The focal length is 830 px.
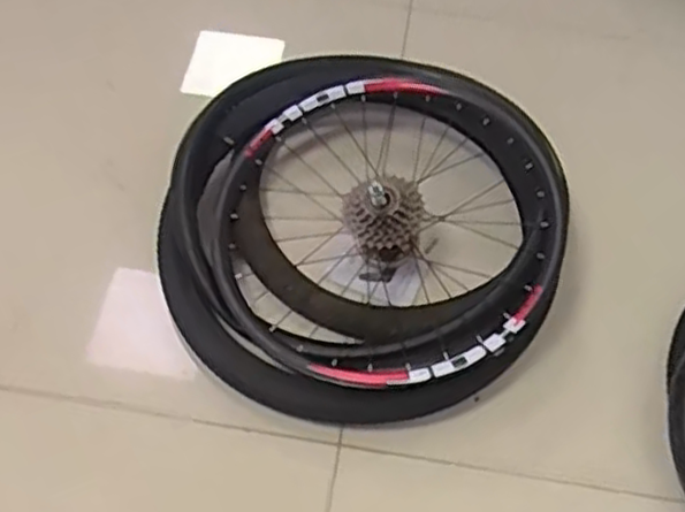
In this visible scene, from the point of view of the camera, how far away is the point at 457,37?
132.3 centimetres

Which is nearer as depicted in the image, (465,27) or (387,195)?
(387,195)

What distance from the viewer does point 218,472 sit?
3.248 feet

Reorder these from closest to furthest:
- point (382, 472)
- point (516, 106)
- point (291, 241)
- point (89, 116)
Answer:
point (382, 472) → point (291, 241) → point (516, 106) → point (89, 116)

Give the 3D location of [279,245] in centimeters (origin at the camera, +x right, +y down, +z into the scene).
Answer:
(-8.6, -1.4, 112.4)

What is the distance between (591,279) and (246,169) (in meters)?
0.498

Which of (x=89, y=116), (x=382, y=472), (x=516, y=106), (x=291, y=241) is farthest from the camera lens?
(x=89, y=116)

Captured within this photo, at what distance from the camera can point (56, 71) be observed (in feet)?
6.277

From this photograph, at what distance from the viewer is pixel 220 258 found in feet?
3.697

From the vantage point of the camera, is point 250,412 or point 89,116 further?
point 89,116

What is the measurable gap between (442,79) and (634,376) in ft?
1.612

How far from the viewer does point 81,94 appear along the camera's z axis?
198.3 cm

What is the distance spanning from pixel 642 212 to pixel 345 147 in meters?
0.449

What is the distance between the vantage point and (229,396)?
1.040 metres

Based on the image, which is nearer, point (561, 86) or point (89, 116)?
point (561, 86)

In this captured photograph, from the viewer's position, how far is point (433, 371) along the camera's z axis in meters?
0.971

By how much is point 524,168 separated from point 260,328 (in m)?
0.407

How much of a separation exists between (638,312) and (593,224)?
0.141 metres

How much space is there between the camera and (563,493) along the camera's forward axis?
39.82 inches

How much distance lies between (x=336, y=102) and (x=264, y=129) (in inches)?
4.73

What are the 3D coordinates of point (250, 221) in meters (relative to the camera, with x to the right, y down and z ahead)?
(-0.127, -0.047, 1.136)

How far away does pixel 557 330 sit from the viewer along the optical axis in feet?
3.619

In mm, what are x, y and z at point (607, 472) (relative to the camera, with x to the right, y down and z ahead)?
(326, 266, 1016)
